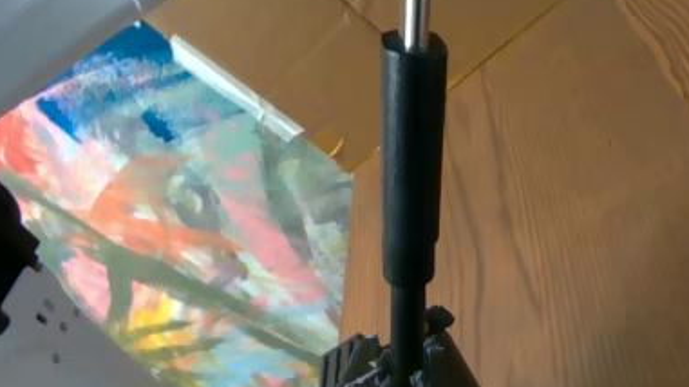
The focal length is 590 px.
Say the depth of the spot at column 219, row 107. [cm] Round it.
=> 92 cm
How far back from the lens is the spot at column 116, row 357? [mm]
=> 392 mm
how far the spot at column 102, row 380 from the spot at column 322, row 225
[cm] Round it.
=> 69 cm
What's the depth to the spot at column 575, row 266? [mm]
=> 472 mm
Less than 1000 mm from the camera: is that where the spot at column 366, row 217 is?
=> yes
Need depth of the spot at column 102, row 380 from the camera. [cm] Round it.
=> 38 cm
